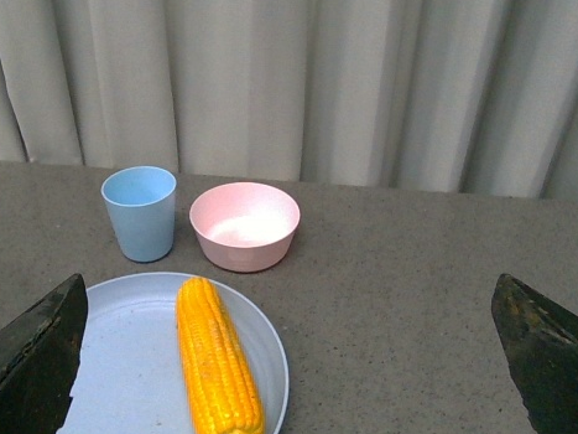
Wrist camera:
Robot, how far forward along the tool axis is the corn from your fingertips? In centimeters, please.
15.4

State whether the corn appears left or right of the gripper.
left

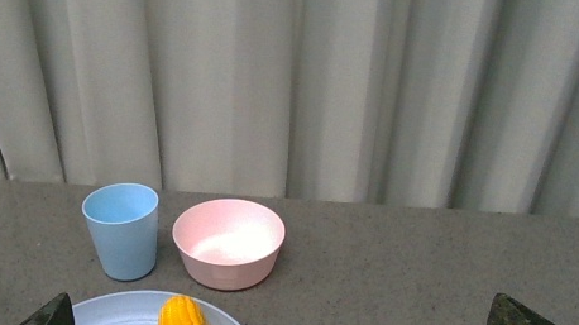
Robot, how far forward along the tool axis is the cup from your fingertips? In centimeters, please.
33.0

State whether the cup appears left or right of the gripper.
left

